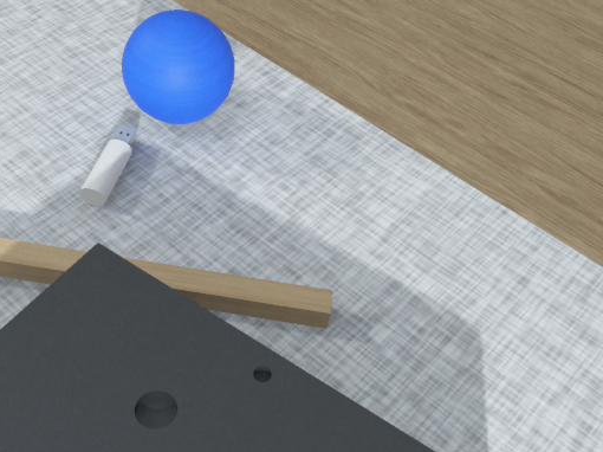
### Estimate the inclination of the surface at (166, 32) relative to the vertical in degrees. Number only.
70

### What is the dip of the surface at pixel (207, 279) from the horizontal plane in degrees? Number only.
0

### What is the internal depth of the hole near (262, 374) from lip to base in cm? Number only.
0.3

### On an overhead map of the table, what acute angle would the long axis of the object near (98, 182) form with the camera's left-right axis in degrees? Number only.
77

